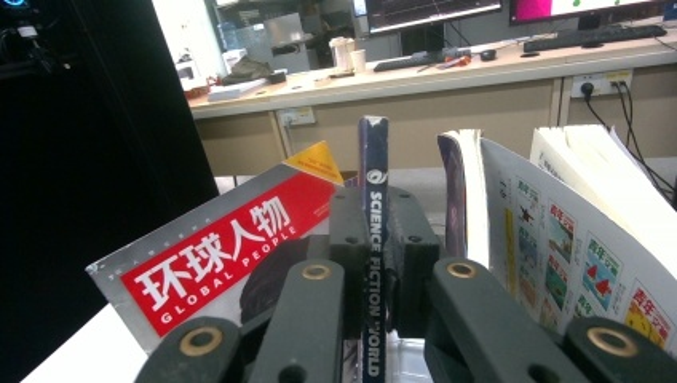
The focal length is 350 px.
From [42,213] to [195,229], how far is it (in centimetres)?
134.4

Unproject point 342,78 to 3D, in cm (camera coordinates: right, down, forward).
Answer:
(1.9, -52.9, 161.8)

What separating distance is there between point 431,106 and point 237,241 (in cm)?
128.2

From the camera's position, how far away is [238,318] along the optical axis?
26.0cm

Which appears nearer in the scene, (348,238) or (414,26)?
(348,238)

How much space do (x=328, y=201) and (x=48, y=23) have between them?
140.6 centimetres

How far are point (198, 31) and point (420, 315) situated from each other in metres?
5.13

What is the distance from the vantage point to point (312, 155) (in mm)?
320

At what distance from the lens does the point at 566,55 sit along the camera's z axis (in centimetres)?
122.9

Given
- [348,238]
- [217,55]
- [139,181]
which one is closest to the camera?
[348,238]

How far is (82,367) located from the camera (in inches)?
19.10

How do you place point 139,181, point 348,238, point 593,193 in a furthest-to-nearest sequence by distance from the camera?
point 139,181, point 593,193, point 348,238

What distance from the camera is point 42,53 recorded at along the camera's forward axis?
1.14 meters

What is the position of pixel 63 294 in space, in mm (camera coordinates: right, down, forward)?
(-1034, 384, 1292)

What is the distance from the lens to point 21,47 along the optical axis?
1113mm

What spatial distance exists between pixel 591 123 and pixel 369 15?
1.06m

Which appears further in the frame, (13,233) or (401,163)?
(401,163)

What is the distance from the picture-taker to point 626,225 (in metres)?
0.14

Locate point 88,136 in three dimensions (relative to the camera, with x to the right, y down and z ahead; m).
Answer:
(-0.968, -0.216, 1.333)

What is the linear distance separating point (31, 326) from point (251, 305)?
1414mm

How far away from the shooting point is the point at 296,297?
0.06 metres

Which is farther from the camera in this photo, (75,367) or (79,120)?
(79,120)

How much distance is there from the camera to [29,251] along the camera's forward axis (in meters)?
1.18
